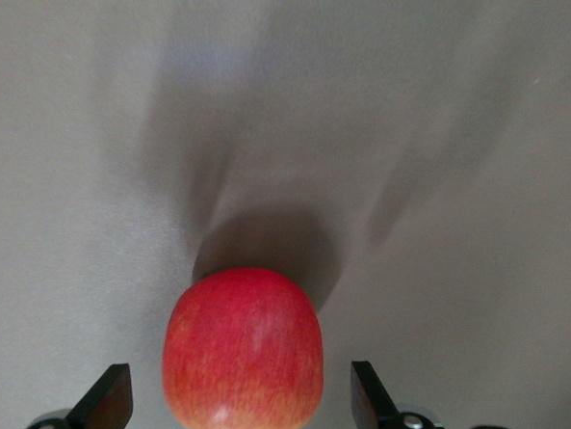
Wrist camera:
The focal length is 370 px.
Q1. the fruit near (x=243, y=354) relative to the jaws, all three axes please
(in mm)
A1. right: 2 mm, up: 16 mm and back: 21 mm

